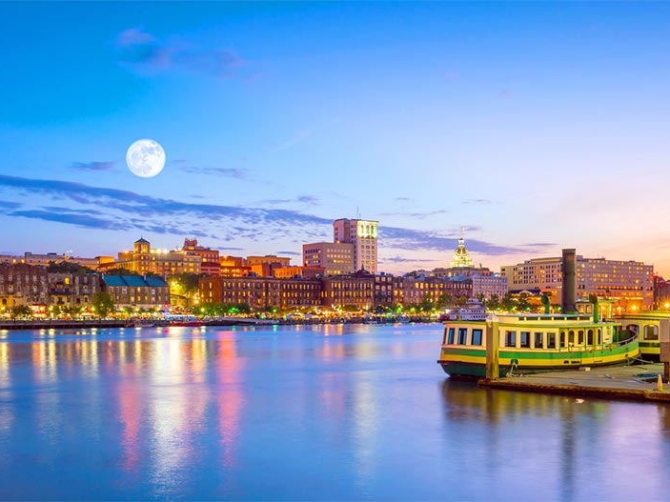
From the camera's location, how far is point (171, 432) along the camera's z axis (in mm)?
34802

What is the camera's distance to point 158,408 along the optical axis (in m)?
43.2

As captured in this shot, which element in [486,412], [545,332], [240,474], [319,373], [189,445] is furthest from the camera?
[319,373]

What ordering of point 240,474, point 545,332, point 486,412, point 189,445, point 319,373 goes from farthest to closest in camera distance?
point 319,373 → point 545,332 → point 486,412 → point 189,445 → point 240,474

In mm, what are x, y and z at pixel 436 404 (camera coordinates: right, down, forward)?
(5867, 8839, 42737)

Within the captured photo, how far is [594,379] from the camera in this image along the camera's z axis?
4241 cm

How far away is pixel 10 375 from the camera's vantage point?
62484mm

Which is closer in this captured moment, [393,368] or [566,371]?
[566,371]

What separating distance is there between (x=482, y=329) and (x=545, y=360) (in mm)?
4620

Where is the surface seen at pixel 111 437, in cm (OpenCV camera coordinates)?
(-1029, 858, 3374)

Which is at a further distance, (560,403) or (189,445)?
(560,403)

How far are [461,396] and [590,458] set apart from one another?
16087 mm

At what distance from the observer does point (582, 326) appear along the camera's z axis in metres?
47.3

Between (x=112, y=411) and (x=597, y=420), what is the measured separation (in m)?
26.0

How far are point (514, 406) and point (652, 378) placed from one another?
350 inches

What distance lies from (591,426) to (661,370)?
16.3 m

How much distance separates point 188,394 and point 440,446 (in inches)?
917

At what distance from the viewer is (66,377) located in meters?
61.1

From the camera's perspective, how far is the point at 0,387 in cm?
5467

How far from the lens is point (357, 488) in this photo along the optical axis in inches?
983

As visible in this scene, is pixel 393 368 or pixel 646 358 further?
pixel 393 368

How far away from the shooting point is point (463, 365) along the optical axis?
48765mm

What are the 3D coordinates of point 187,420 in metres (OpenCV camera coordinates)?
(-7.73, 8.88, 38.55)
